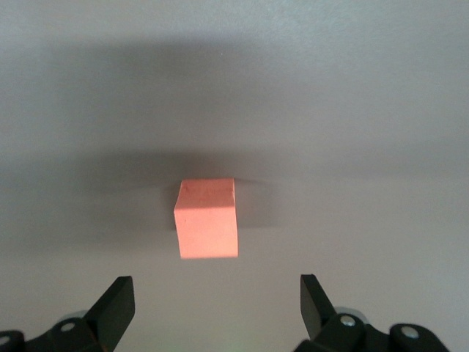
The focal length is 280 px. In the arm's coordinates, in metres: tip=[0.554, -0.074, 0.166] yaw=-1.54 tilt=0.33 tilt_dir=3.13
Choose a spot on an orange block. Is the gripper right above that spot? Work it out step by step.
Orange block: at (204, 209)
Spot straight below the gripper: (226, 160)
Error right in the image ≈ -0.021 m
Error up in the image ≈ -0.026 m
Image right, in the arm's axes = (cos(yaw), sin(yaw)) = (cos(-1.54), sin(-1.54)) = (0.031, -1.000)
Image up, in the arm's axes = (-sin(yaw), cos(yaw)) = (1.000, 0.031)
Move = error right * image right + error up * image up = -0.021 * (0.031, -1.000) + (-0.026) * (1.000, 0.031) = (-0.027, 0.020) m
Target = tip + move = (0.554, -0.074) + (-0.027, 0.020) = (0.527, -0.054) m
Length of the move = sqrt((-0.027)^2 + 0.020^2) = 0.034 m
Lined up (within 0.02 m)? 0.034 >= 0.02, so no
